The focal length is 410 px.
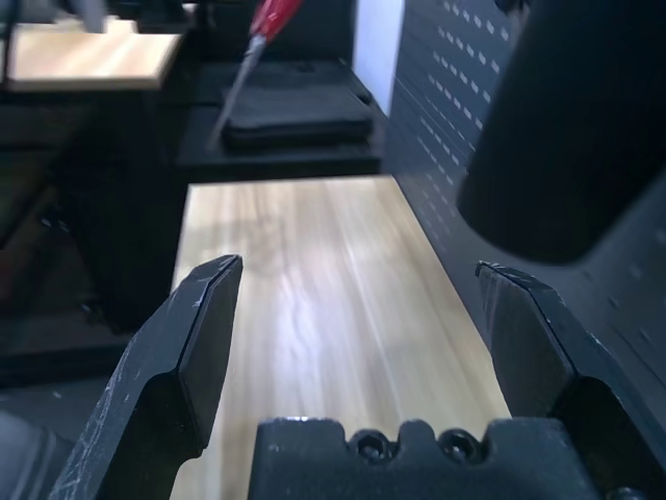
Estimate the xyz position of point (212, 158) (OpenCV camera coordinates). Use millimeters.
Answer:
(-233, -177, 838)

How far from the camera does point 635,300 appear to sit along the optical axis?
0.224 metres

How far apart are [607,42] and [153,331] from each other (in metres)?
0.145

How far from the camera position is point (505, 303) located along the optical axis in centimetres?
10.6

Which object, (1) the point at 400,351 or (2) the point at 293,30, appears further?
(2) the point at 293,30

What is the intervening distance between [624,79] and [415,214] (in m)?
0.411

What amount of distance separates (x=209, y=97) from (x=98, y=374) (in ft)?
2.441

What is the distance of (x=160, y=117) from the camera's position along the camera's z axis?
0.624 m

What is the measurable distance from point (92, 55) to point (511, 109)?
0.642 m

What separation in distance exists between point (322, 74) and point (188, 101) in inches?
18.13

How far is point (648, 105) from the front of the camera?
0.410ft

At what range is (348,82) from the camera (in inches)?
50.47

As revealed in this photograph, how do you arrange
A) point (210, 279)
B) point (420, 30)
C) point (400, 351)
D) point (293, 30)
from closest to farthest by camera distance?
1. point (210, 279)
2. point (400, 351)
3. point (420, 30)
4. point (293, 30)

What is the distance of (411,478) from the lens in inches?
2.15

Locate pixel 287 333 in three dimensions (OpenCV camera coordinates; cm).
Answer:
(-3.7, 8.0, 38.1)

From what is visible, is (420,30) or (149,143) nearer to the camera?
(420,30)

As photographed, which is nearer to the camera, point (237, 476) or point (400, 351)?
point (237, 476)

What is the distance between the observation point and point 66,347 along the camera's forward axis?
3.342ft

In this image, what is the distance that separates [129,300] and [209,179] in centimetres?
38.9

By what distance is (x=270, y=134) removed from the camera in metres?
0.866

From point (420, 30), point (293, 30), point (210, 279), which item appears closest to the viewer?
point (210, 279)

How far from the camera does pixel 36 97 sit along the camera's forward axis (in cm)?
53.4

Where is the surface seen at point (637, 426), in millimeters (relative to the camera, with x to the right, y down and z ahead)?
(51, 30, 68)
